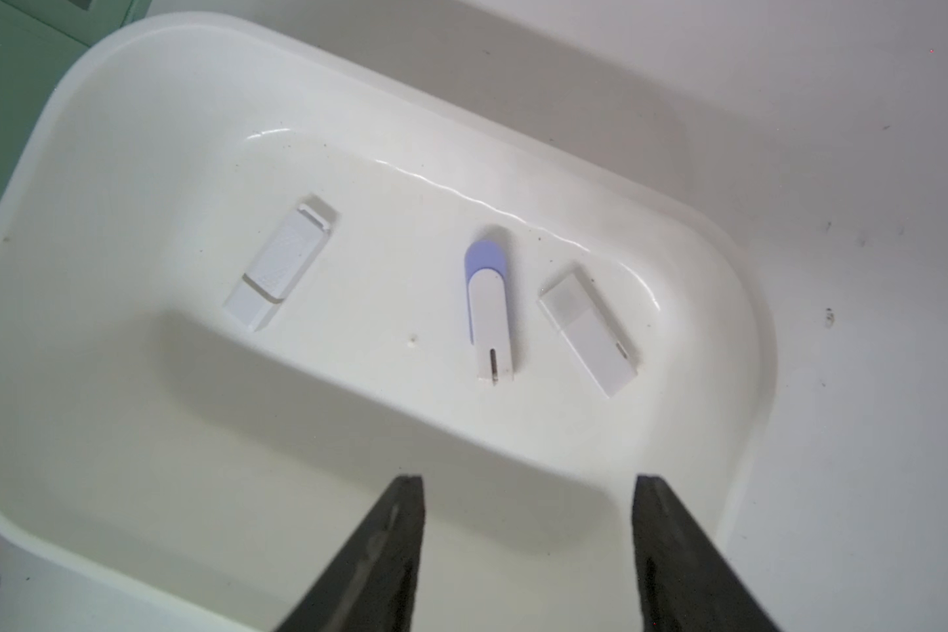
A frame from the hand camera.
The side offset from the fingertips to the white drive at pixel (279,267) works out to 10.7 centimetres left.
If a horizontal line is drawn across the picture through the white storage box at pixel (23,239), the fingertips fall below it.
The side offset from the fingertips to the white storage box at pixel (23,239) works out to 17.1 centimetres left.
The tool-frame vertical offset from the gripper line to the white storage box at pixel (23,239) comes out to 2.3 centimetres up.
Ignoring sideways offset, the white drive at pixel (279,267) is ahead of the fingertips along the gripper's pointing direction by 11.1 centimetres.
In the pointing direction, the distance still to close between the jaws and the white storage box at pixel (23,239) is 7.4 centimetres.
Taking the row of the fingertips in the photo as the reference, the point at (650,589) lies below it.
